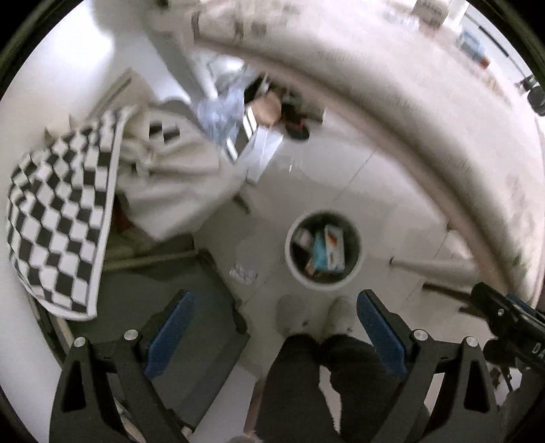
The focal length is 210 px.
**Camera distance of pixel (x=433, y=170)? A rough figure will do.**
19 cm

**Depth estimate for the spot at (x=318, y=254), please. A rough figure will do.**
65 cm

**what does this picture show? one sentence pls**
A wide-angle look down at an indoor floor, with a round bin in front of a person's feet, a chair to the left and a pale cloth-covered surface to the right.

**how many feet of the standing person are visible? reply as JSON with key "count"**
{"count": 2}

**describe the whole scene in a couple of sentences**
It's a fisheye view of a light floor in a room, with black gripper parts intruding at the bottom left and right edges. Someone in dark trousers and pale footwear stands by a round bin, and a dark grey chair with a black and white checked item is on the left. A pale covered surface runs along the right, and assorted items are gathered on the floor toward the top.

